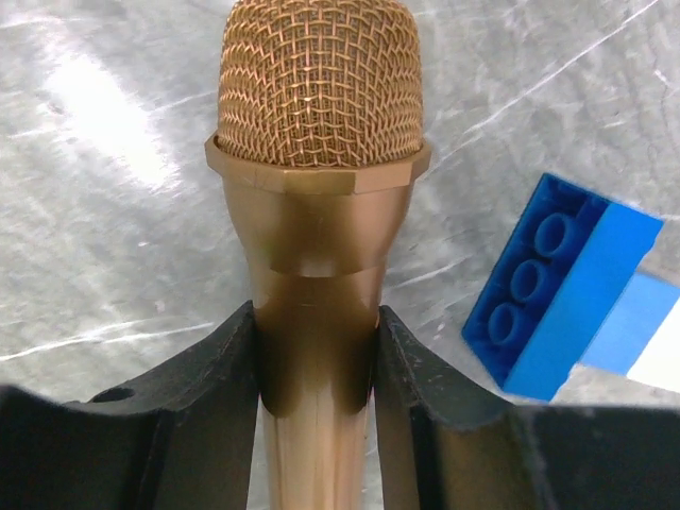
What depth would a depth sensor at the camera report for the spot at pixel (613, 354)?
0.139 m
How far does the spot at pixel (409, 440) lie from the point of view of this shot?
0.072 m
How far is it from the spot at pixel (521, 364) over to the spot at pixel (613, 354)?
0.030 m
